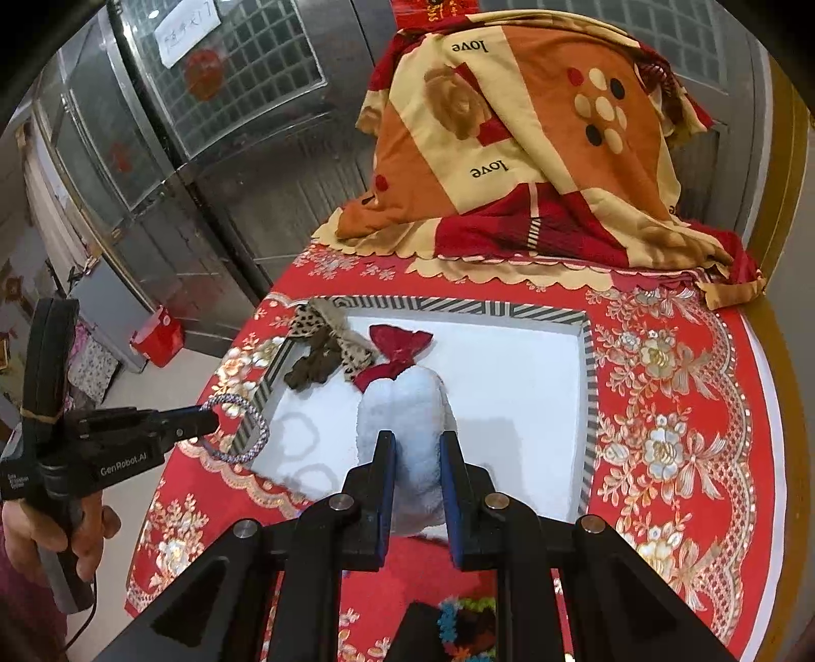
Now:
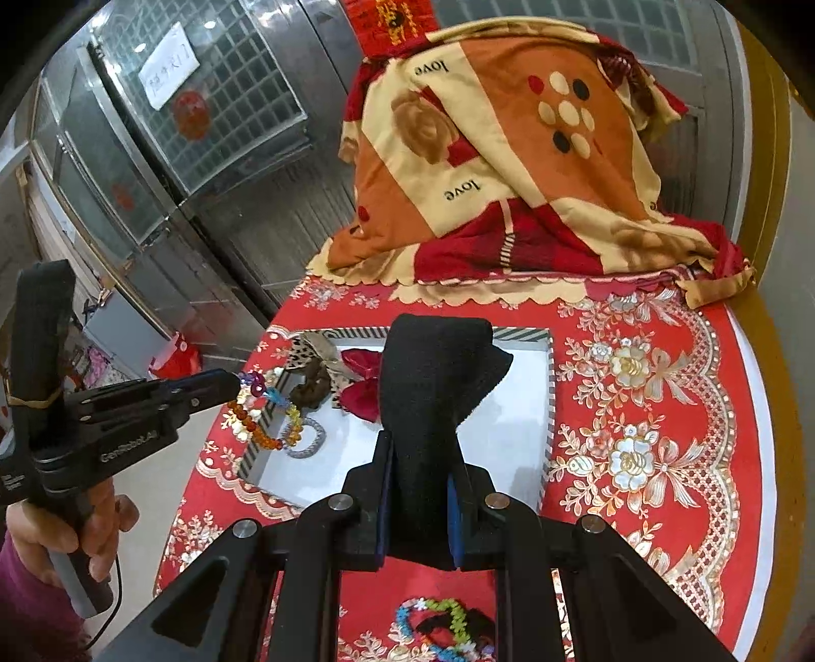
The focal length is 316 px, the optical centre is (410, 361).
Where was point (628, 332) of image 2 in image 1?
[654, 325]
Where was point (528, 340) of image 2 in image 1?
[562, 322]
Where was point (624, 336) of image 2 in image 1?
[651, 329]
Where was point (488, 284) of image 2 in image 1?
[513, 265]
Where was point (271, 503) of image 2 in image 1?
[266, 488]
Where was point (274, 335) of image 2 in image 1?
[273, 302]
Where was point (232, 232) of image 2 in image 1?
[230, 200]
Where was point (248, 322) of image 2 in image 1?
[237, 298]
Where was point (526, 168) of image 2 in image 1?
[559, 155]
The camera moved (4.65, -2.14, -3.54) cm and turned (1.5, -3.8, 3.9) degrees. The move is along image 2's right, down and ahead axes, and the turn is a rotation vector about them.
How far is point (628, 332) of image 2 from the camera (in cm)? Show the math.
Match in image 1: (654, 325)
Lens distortion: too large to triangulate
Estimated depth ≈ 30.5 cm
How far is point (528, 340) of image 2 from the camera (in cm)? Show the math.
Match in image 1: (562, 322)
Lens distortion: too large to triangulate
Estimated depth ≈ 32.3 cm
